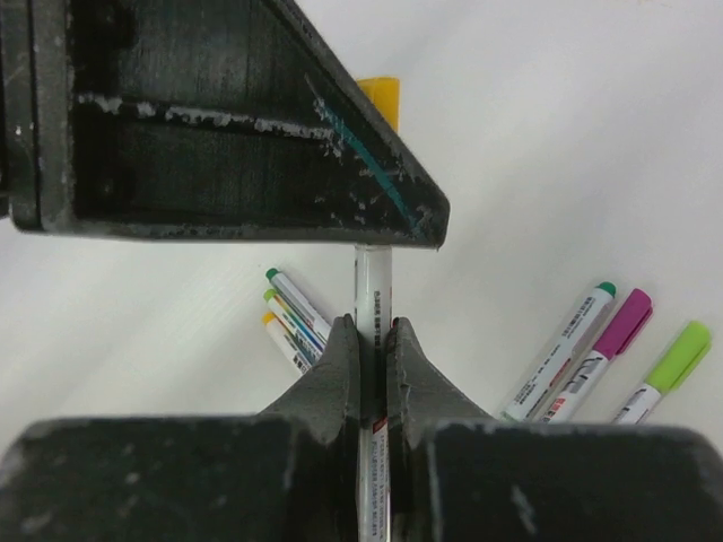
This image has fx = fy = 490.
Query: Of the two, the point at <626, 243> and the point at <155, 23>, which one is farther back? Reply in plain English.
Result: The point at <626, 243>, it's more distant.
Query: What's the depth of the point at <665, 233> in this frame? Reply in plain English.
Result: The camera is 27.0 cm from the point at <665, 233>.
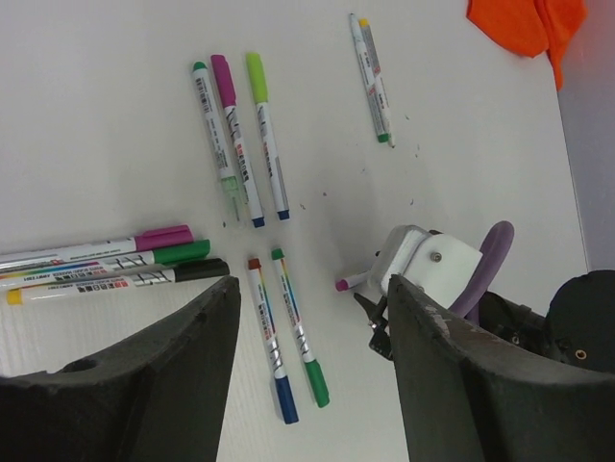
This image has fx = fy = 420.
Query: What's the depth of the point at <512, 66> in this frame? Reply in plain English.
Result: The camera is 53.9 cm from the point at <512, 66>.
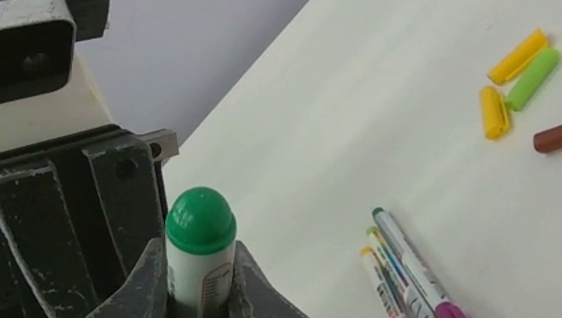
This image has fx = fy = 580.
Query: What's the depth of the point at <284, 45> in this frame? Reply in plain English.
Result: The camera is 72.0 cm from the point at <284, 45>.
